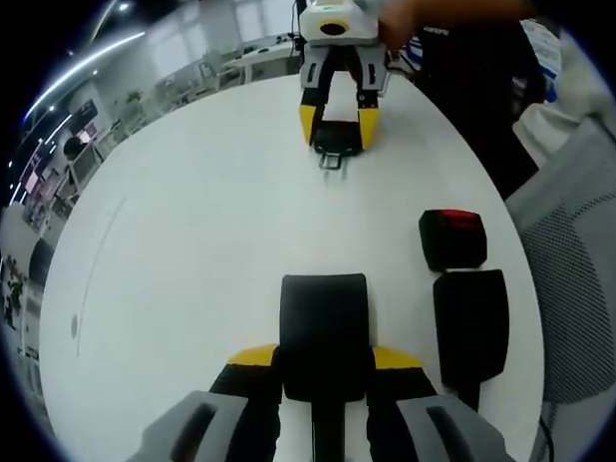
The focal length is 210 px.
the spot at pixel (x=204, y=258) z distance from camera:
17.2 cm
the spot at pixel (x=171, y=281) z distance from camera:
16.4 cm
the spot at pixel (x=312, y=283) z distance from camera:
12.3 cm
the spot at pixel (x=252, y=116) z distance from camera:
32.2 cm
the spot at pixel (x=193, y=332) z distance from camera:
13.7 cm
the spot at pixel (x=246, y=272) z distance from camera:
16.0 cm
